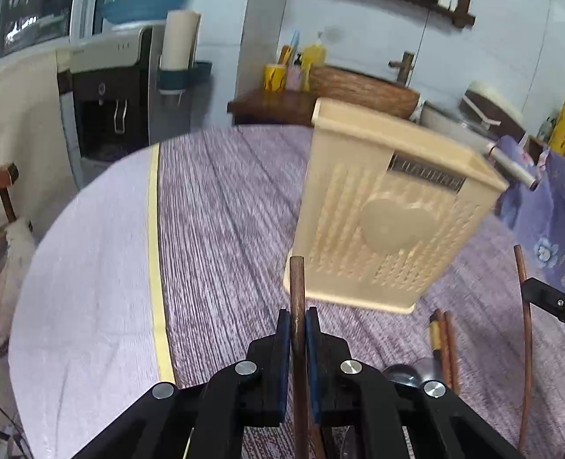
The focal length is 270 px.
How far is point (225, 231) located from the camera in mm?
287

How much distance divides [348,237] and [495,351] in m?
0.221

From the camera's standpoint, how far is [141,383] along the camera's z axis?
0.151 metres

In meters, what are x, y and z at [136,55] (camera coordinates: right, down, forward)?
(-0.360, -0.427, 0.483)

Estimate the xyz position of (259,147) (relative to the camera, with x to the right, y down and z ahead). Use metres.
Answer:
(-0.042, -0.147, 0.471)

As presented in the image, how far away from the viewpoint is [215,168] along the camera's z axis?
1.276 feet

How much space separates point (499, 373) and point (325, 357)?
0.253 m

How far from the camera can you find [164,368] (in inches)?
6.46

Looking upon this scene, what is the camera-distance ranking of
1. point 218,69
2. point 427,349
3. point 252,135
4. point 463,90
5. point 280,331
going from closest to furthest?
1. point 280,331
2. point 427,349
3. point 252,135
4. point 218,69
5. point 463,90

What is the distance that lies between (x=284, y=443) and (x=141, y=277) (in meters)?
0.185

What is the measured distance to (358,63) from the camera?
948 mm

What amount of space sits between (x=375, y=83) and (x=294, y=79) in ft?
1.339

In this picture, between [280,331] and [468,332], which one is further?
[468,332]

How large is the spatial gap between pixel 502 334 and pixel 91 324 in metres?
0.424

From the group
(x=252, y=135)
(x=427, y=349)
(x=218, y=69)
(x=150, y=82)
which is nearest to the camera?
(x=427, y=349)

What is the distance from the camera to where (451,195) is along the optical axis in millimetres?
148

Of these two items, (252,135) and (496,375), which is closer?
(496,375)

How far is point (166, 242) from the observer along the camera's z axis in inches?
10.31

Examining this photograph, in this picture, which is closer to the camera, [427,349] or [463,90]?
[427,349]

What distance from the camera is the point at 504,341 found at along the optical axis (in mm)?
209

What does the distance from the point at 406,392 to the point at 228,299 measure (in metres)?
0.180

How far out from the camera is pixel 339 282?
219 millimetres

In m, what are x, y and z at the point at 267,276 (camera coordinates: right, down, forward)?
(-0.014, 0.044, 0.247)
